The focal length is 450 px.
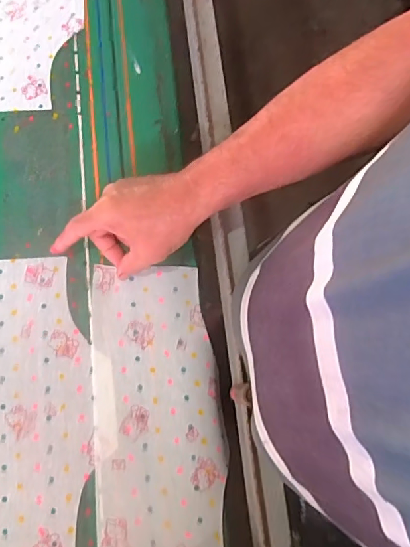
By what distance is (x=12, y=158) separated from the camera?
49.8cm

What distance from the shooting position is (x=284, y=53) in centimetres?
167.2

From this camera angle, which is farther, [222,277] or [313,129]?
[222,277]

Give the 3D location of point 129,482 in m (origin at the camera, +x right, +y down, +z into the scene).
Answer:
(-0.084, 0.209, 0.454)

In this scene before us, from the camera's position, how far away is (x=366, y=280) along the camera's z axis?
0.294 meters

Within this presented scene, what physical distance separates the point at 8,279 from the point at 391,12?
2.031 m

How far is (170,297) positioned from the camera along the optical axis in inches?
20.01

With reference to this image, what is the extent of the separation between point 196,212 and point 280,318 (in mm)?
129

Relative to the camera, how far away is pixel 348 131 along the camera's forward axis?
0.420m

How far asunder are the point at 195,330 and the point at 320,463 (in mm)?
210

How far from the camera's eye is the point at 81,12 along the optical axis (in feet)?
1.843

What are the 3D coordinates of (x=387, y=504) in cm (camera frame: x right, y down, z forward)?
(9.9, 13.4, 29.8)

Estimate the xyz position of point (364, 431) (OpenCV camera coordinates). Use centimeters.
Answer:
(8.8, 9.4, 30.1)

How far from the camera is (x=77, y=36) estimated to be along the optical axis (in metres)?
0.547

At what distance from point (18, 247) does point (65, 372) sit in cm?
15.0

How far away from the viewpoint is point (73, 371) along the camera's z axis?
0.466 m

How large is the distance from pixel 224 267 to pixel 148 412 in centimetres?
17.5

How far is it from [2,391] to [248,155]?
0.342 m

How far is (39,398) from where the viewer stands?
45.3 centimetres
